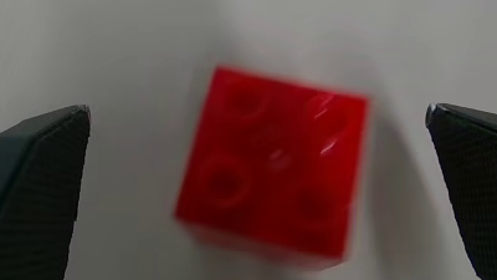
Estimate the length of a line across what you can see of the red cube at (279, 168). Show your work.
Actual size ≈ 3.1 cm
Opposite edges: (191, 150), (357, 185)
Size in pixels = √((357 - 191)² + (185 - 150)²) = 170 px
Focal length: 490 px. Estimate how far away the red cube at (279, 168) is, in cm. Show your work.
Distance from the camera = focal length · actual size / size in pixels = 490 · 3.1 / 170 = 8.9 cm
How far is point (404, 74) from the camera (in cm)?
11.7
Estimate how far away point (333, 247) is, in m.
0.09
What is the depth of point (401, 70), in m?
0.12
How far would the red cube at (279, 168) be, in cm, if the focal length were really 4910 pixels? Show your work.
Distance from the camera = focal length · actual size / size in pixels = 4910 · 3.1 / 170 = 89.5 cm
